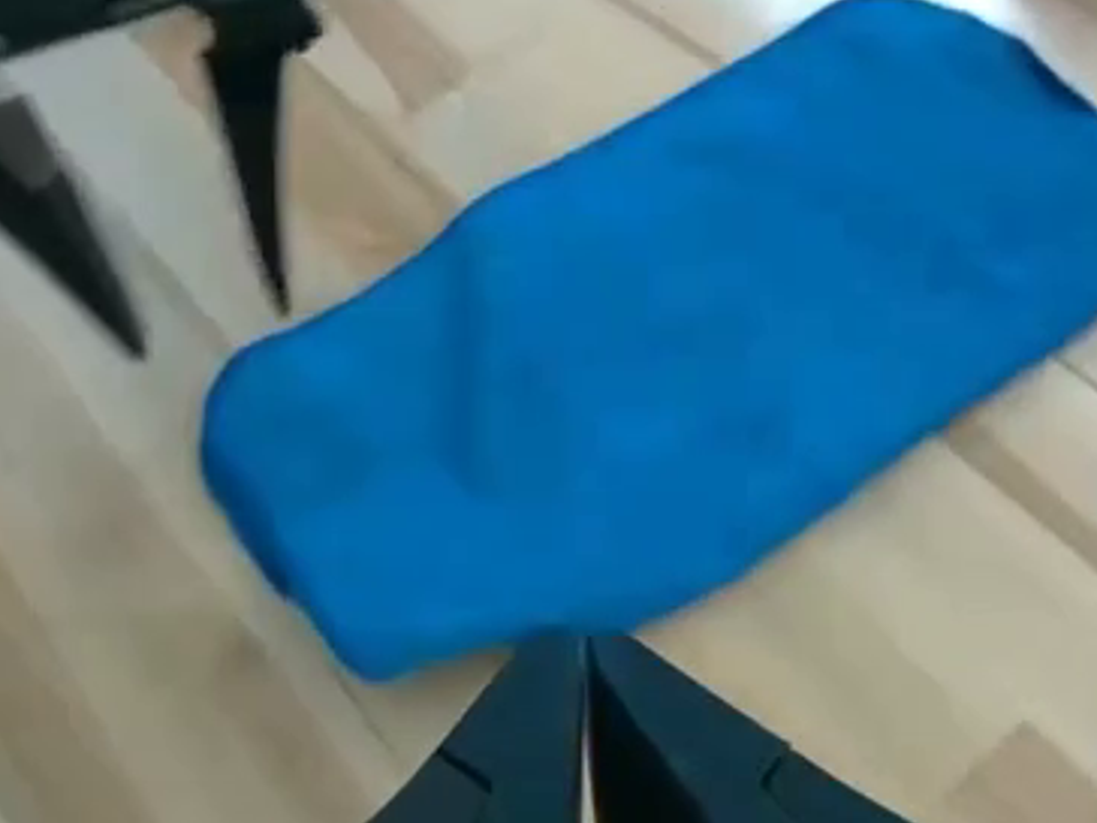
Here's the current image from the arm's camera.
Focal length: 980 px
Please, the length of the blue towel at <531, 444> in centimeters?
28.8
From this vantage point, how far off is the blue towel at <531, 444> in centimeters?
27.8
